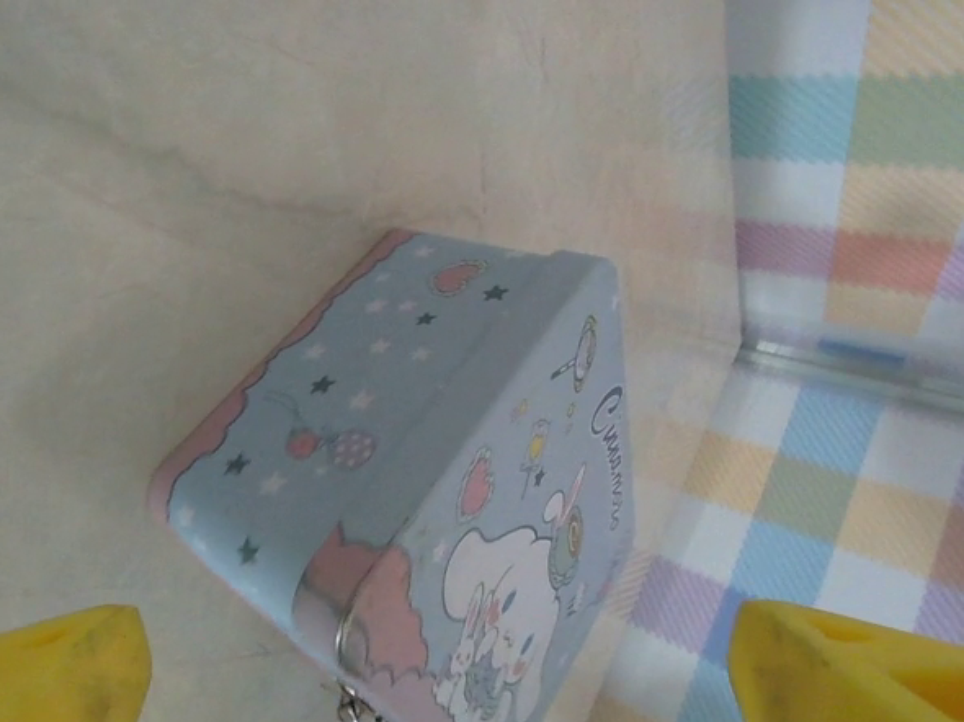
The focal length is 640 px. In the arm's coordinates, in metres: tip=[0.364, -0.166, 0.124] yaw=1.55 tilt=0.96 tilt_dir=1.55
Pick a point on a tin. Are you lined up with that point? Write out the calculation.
Tin: at (459, 409)
Spot straight below the gripper: (62, 436)
Offset right in the picture ≈ 0.056 m
Offset up in the picture ≈ 0.004 m
Picture right, in the arm's axes = (cos(yaw), sin(yaw)) = (cos(1.55), sin(1.55)) = (0.021, 1.000)
Picture up, in the arm's axes = (-sin(yaw), cos(yaw)) = (-1.000, 0.021)
Move = offset right × picture right + offset up × picture up = 0.056 × (0.021, 1.000) + 0.004 × (-1.000, 0.021) = (-0.003, 0.056) m
Target = tip + move = (0.364, -0.166) + (-0.003, 0.056) = (0.361, -0.110) m
Distance to move = √((-0.003)² + 0.056²) = 0.056 m
Lined up (within 0.02 m)? 0.056 ≥ 0.02, so no
